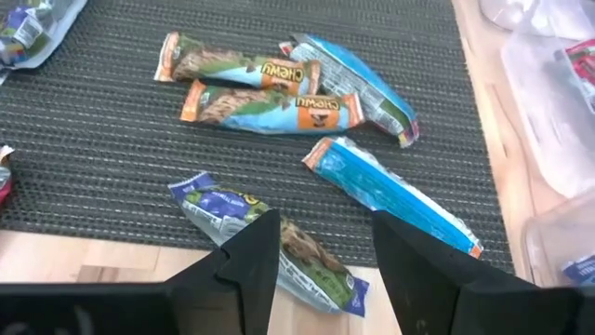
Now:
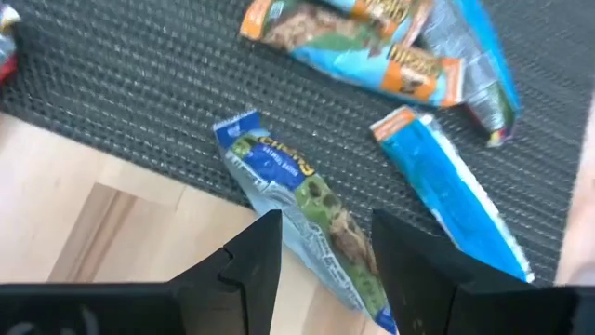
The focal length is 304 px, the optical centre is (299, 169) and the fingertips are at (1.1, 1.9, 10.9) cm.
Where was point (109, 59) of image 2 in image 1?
[85, 167]
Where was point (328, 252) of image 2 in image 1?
[287, 263]
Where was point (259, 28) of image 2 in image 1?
[195, 113]
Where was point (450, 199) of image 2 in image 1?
[383, 196]
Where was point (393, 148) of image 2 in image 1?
[323, 170]
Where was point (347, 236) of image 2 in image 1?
[297, 243]
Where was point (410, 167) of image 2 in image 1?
[341, 180]
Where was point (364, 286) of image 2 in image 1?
[325, 282]
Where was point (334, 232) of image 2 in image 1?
[285, 242]
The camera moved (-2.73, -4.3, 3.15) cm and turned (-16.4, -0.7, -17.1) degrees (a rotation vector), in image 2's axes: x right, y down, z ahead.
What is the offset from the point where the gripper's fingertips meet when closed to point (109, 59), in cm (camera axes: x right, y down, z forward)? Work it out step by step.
Match in image 1: (85, 167)
Lens distortion: small
With the camera's turn undone = (85, 167) rotated by (16.4, 0.7, 17.1) degrees = (99, 11)
Parallax in y = 11 - 59 = -48 px
Pixels from centre = 11 - 169 = -158 px
Depth = (focal length * move down - pixels from centre * move ahead) / parallax = (304 * (-4.3) - (-158) * 3.15) / (-48) = (-1307.2 - (-497.7)) / (-48) = -809.5 / (-48) = 16.9 cm
Right of the camera: about -10.7 cm
Down from the camera: about -6.2 cm
From the fingertips = (right, down, depth) - fingertips = (-10.7, -6.2, 16.9) - (1.1, 1.9, 10.9) = (-11.8, -8.1, 6.0) cm
Between the fingers? no
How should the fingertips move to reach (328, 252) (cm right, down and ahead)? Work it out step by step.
Match in image 1: (287, 263)
Lens distortion: small
With the camera's turn undone = (287, 263) rotated by (16.4, 0.7, 17.1) degrees = (278, 168)
Parallax in y = 168 - 252 = -84 px
Pixels from centre = 168 - 169 = -1 px
Depth = (focal length * move down - pixels from centre * move ahead) / parallax = (304 * (-4.3) - (-1) * 3.15) / (-84) = (-1307.2 - (-3.15)) / (-84) = -1304.05 / (-84) = 15.5 cm
Right of the camera = (x - centre x) * depth / focal length = (328 - 299) * 15.5 / 304 = 1.5 cm
Down from the camera = (y - centre y) * depth / focal length = (252 - 169) * 15.5 / 304 = 4.2 cm
From the fingertips = (right, down, depth) - fingertips = (1.5, 4.2, 15.5) - (1.1, 1.9, 10.9) = (0.4, 2.3, 4.6) cm
Between the fingers? no
